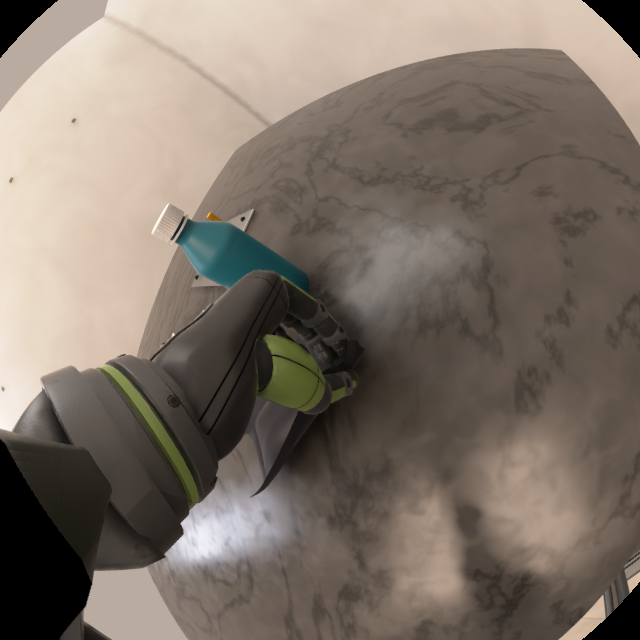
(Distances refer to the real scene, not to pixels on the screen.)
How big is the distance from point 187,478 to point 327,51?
5.175 ft

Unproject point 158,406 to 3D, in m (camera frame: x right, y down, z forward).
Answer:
(-0.043, 0.023, 0.054)

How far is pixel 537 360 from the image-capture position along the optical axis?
12.8cm

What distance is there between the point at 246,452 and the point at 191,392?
0.846ft

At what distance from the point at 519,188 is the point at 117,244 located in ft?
5.056

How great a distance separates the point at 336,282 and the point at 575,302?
234mm

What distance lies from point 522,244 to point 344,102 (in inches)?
22.49

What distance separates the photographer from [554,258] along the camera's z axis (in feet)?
0.437

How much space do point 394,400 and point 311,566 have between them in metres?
0.202

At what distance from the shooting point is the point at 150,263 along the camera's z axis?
1.148 metres

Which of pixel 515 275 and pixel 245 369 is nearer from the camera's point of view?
pixel 245 369

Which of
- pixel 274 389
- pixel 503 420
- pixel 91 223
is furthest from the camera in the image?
pixel 91 223

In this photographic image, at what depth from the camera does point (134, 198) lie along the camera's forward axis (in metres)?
0.982

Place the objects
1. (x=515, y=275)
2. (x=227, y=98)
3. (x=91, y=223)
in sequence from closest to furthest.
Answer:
(x=515, y=275)
(x=91, y=223)
(x=227, y=98)

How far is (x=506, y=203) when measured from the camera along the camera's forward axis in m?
0.170

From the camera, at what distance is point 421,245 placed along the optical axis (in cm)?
21.9

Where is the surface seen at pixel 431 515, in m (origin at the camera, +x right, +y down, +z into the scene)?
(0.085, 0.148, 0.135)

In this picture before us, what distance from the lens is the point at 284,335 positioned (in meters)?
0.193

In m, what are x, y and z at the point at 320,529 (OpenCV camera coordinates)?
(0.000, 0.202, 0.181)

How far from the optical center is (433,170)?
0.767 feet

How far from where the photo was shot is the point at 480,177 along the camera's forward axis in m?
0.193

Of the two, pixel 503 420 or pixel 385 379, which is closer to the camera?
pixel 503 420

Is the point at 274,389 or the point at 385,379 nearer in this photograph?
the point at 274,389
